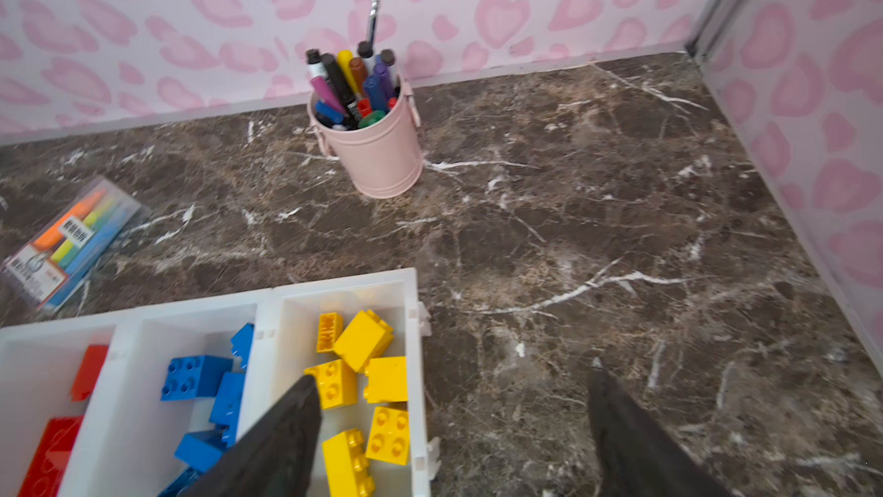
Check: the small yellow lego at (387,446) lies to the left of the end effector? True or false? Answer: True
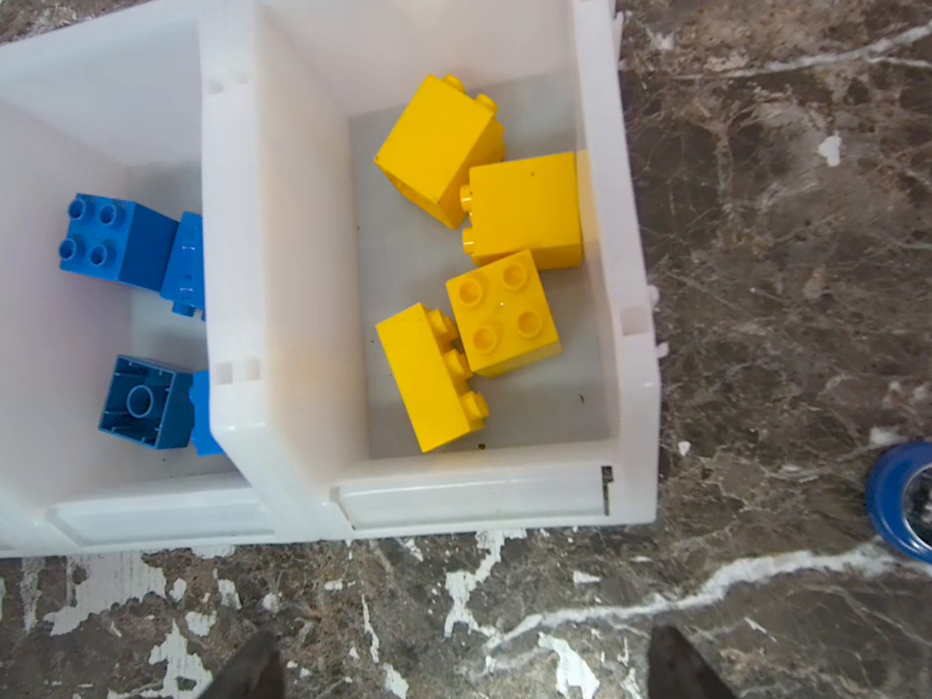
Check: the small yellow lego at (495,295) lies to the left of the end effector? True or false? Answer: False
